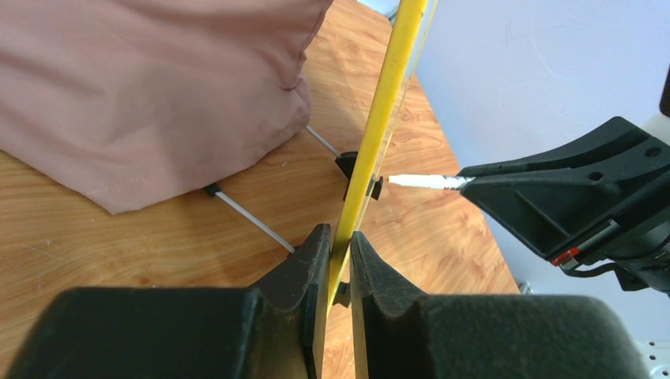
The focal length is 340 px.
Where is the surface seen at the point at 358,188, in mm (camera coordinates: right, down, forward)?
(6, -2, 115)

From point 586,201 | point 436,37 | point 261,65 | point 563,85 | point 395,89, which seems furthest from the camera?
point 436,37

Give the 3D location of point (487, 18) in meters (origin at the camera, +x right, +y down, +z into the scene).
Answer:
(0.326, -0.387, 0.750)

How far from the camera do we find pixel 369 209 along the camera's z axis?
436mm

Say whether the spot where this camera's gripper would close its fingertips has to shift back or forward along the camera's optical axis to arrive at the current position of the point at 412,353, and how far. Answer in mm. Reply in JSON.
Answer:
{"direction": "back", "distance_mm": 110}

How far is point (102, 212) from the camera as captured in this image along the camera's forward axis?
0.216 metres

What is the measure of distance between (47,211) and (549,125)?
807 mm

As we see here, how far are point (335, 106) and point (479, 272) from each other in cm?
38.9

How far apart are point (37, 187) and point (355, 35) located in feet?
1.838

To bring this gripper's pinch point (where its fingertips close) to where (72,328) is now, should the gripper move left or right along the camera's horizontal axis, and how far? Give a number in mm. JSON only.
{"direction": "left", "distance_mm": 25}

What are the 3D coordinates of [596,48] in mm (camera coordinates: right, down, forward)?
(490, -278, 646)

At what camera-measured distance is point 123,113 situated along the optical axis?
8.56 inches

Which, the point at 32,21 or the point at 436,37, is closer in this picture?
the point at 32,21

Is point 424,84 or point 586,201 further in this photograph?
point 424,84

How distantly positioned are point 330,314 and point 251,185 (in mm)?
141

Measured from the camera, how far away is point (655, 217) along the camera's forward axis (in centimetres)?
20.9

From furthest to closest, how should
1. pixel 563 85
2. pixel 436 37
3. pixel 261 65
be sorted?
pixel 436 37
pixel 563 85
pixel 261 65

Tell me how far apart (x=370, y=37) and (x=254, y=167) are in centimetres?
47.4

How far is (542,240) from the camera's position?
0.788 feet

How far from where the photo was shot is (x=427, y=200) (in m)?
0.568

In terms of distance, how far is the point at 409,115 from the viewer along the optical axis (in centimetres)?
66.2

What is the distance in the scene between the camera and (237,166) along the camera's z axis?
0.297 metres

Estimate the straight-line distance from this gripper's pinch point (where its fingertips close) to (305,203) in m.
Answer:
0.209

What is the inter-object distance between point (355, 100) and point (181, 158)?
33.1 centimetres

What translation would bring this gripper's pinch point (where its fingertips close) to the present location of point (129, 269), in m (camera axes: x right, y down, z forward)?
(-0.134, 0.030, 0.065)

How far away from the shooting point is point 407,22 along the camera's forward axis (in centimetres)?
8.1

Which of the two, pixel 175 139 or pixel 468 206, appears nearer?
pixel 175 139
